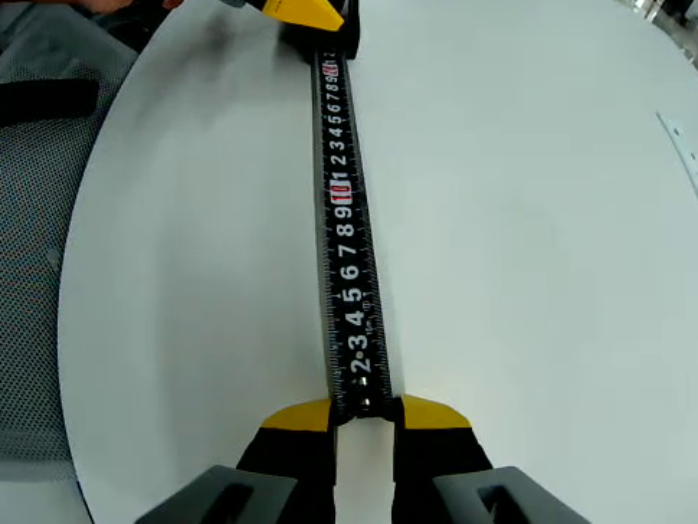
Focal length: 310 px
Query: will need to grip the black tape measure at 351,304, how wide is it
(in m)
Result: 0.023 m
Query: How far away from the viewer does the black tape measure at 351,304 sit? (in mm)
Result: 118 mm
